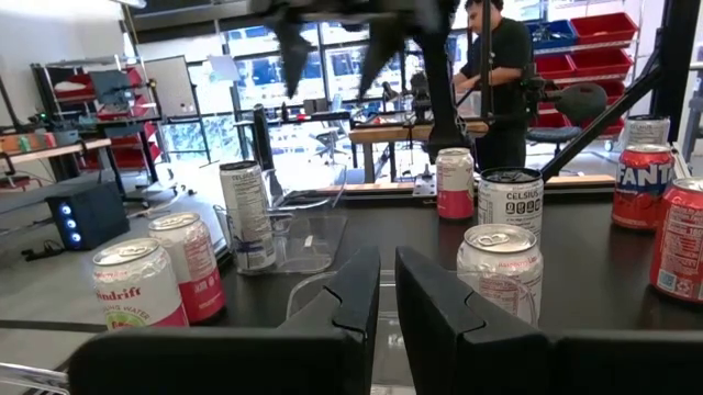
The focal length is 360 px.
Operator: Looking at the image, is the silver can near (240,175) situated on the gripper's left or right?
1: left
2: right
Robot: 1
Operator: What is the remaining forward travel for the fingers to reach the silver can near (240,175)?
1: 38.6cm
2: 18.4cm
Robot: 1
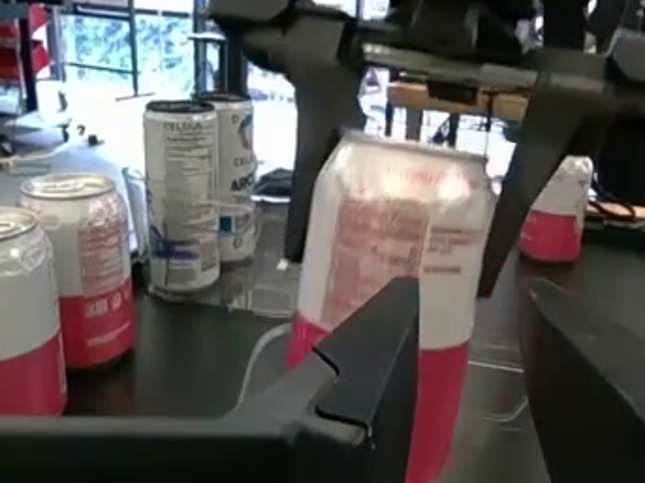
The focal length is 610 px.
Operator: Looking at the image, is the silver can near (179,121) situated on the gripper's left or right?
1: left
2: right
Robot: 1
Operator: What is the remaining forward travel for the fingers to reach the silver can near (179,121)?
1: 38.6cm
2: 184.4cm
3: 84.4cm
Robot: 1
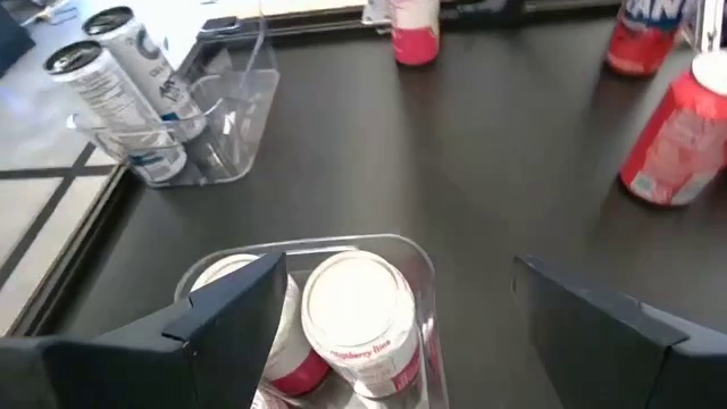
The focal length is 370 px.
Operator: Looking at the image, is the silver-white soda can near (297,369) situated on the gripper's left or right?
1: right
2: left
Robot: 2
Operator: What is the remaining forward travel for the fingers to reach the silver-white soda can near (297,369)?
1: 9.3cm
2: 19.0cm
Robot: 1
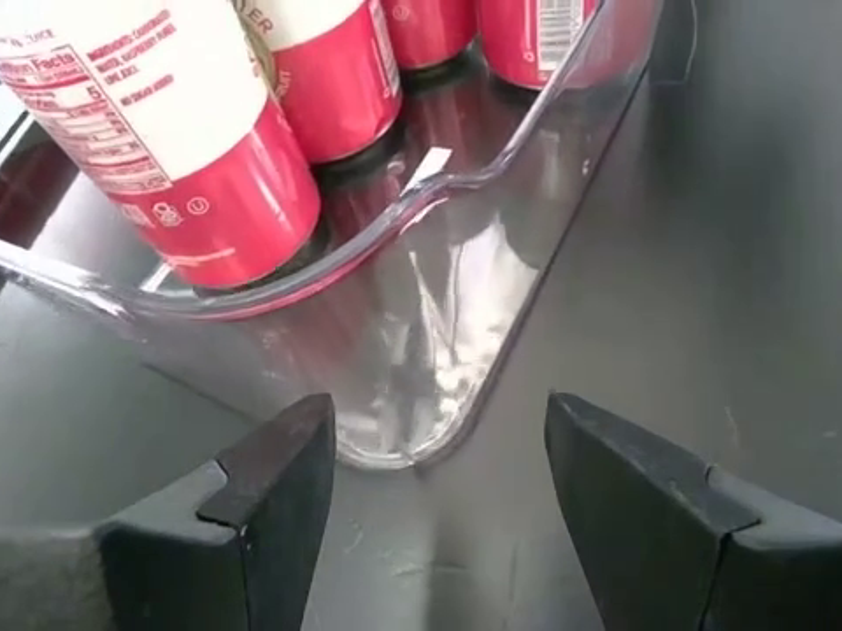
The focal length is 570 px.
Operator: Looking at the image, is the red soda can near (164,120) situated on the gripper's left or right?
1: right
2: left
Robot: 2
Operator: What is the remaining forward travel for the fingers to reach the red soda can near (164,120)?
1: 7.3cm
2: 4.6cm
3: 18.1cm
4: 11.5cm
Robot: 1
